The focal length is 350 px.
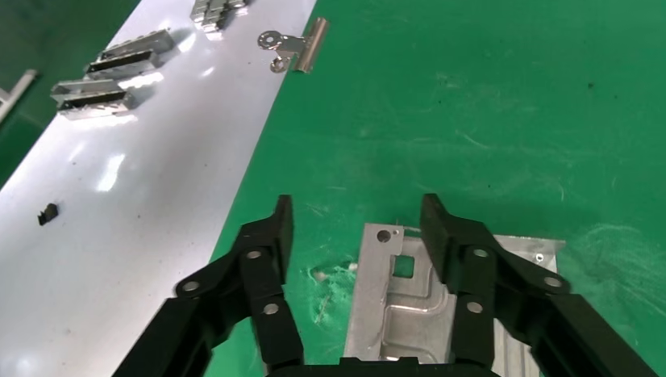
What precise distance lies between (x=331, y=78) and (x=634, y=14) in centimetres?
25.2

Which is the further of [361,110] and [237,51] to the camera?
[237,51]

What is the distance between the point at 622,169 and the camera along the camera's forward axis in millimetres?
224

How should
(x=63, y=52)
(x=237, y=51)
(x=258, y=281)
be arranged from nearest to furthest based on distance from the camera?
(x=258, y=281) → (x=237, y=51) → (x=63, y=52)

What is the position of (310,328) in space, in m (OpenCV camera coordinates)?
(-0.014, 0.088, 0.218)

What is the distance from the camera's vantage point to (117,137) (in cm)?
49.5

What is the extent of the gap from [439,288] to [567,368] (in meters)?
0.121

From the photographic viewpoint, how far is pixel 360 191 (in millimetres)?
259

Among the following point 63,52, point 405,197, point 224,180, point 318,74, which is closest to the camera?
point 405,197

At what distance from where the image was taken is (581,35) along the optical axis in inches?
11.25

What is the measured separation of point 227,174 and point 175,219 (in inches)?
3.10

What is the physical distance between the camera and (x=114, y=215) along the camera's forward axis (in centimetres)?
42.4

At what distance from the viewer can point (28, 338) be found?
1.210 feet

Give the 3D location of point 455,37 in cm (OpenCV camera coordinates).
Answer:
(11.0, -13.6, 31.6)

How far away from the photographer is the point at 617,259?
0.199 metres

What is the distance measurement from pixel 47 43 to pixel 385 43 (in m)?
2.621

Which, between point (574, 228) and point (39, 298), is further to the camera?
point (39, 298)

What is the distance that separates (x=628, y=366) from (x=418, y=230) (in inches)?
6.08

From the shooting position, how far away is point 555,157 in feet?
0.782

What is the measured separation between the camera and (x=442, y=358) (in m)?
0.191

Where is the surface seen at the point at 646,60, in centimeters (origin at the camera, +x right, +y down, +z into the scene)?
(23.3, -9.5, 26.1)

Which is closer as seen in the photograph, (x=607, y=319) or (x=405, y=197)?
(x=607, y=319)

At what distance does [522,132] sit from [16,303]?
544 mm
